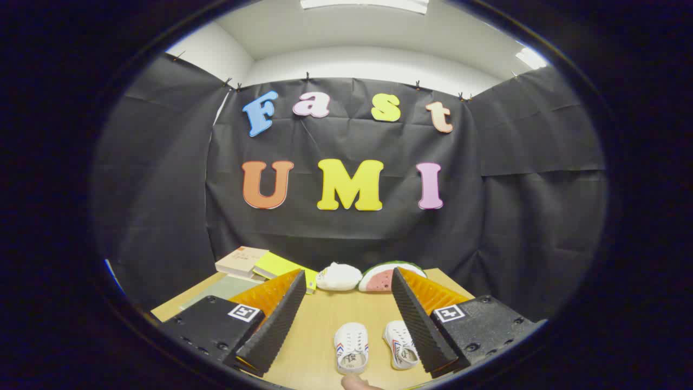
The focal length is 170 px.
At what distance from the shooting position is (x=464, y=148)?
92.3 cm

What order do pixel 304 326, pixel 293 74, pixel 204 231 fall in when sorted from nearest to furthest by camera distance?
pixel 304 326, pixel 204 231, pixel 293 74

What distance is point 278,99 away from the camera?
863 mm

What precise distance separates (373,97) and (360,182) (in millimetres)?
652

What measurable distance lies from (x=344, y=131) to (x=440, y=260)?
3.405 ft

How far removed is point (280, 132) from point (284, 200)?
1.464ft

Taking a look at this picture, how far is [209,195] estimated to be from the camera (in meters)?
0.773

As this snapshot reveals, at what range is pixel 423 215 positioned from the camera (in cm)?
91.1

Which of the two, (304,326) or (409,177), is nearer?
(304,326)

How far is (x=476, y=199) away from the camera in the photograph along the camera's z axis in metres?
0.905

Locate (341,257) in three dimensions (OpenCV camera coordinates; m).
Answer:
(-0.053, 0.344, 0.866)

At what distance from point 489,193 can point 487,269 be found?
0.568m

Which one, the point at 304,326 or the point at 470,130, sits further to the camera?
the point at 470,130

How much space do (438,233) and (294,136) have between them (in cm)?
103.8

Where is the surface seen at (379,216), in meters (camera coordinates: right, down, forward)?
(0.143, 0.100, 0.892)

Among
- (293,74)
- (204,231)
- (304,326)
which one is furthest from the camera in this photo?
(293,74)

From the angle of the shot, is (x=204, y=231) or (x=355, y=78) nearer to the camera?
(x=204, y=231)

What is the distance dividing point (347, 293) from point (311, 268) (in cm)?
32.0

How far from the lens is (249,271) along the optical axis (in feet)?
1.636

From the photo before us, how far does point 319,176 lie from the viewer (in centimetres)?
87.5

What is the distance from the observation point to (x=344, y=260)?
34.12 inches

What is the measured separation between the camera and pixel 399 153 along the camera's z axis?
3.008 ft

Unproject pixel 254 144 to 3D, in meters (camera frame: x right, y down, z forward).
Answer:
(-0.556, -0.363, 0.844)
